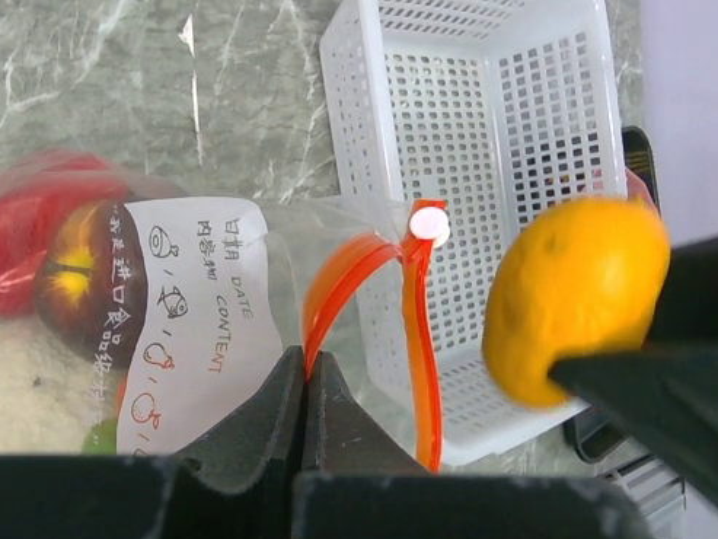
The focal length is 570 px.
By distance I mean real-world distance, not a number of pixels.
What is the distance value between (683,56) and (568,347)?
2.275ft

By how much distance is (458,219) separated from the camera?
20.41 inches

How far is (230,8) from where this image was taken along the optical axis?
1.299 feet

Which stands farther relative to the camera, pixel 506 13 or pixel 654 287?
pixel 506 13

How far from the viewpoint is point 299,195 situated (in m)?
0.423

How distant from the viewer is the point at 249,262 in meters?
0.211

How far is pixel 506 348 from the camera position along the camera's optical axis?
223 millimetres

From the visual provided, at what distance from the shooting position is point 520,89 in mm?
528

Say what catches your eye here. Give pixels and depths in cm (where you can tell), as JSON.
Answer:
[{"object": "orange-red zipper", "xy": [335, 280]}, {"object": "cauliflower", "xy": [6, 386]}, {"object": "dark purple ball", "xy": [83, 274]}, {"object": "red pepper", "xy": [6, 241], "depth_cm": 26.0}]

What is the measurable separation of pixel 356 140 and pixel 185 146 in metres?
0.117

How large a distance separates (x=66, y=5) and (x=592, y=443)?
62.8 cm

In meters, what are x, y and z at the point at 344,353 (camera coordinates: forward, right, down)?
(0.436, -0.011, 0.065)

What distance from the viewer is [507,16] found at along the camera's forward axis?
0.494 metres

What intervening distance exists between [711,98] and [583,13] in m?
0.345

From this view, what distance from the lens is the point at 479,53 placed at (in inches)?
21.02

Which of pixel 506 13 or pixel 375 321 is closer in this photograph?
pixel 375 321

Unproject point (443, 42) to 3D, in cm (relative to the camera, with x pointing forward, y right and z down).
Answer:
(50.6, 7.3, -19.6)
